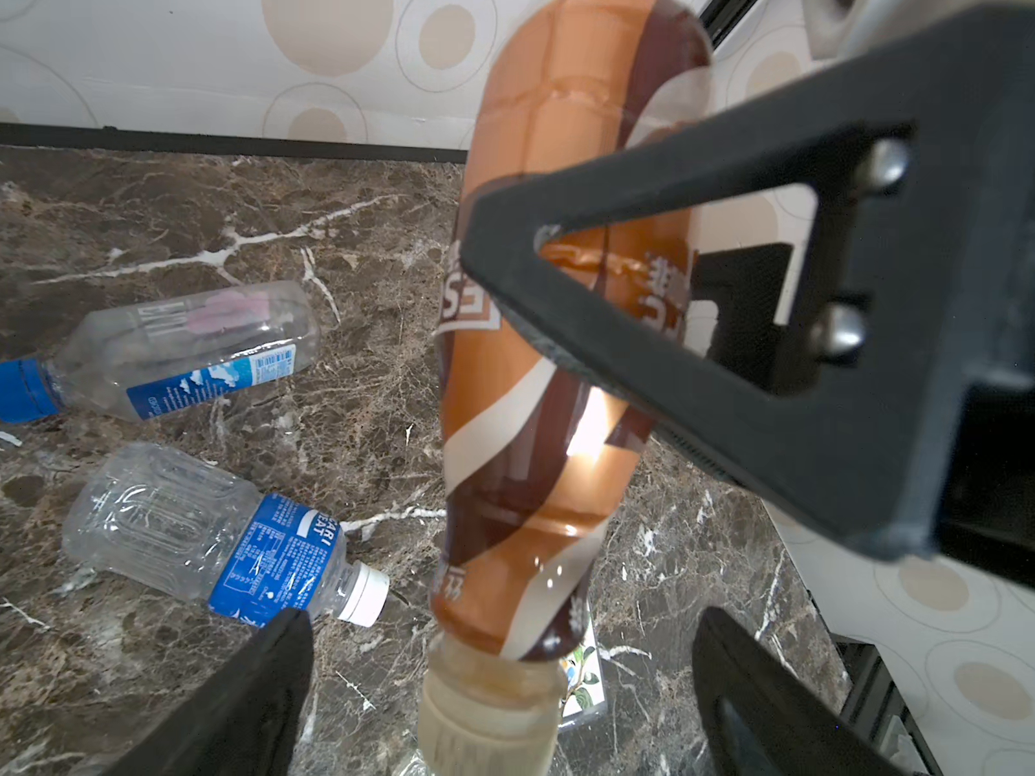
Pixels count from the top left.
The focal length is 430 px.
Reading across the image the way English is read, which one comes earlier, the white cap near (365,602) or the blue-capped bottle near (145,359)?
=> the blue-capped bottle
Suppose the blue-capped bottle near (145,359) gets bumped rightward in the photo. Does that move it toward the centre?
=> yes
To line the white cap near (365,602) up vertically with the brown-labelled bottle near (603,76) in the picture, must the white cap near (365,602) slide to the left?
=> no
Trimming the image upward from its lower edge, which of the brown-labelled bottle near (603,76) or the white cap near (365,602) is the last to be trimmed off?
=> the brown-labelled bottle
